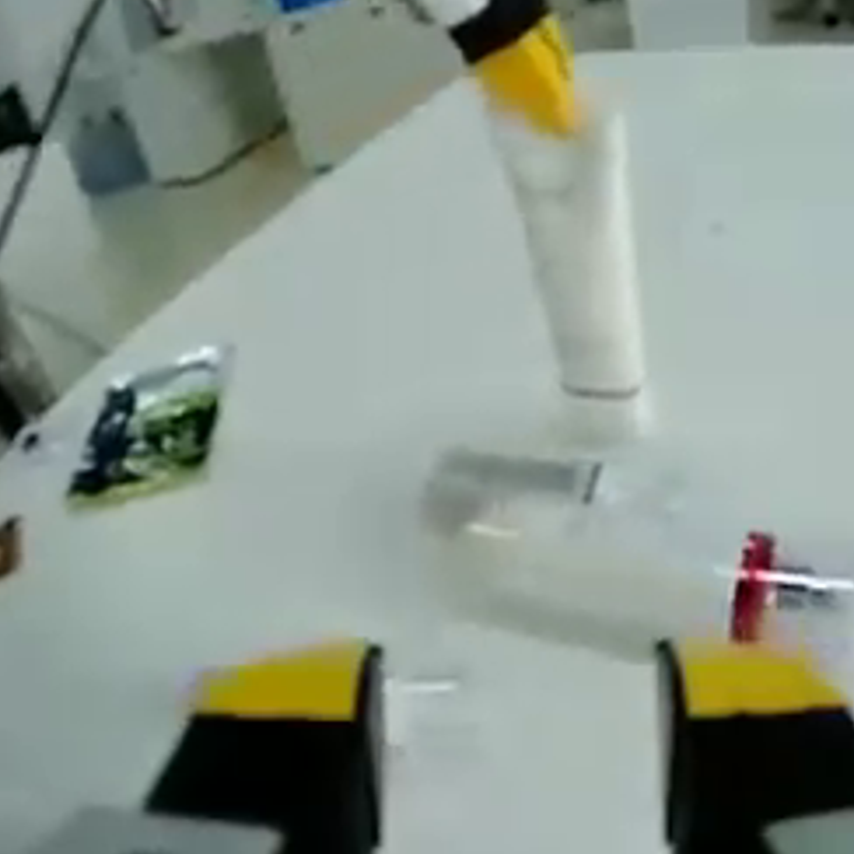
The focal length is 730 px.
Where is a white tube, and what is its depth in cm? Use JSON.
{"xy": [568, 180], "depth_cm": 30.1}
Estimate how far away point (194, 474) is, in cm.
42.3
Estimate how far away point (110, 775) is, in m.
0.246
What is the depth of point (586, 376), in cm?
35.9
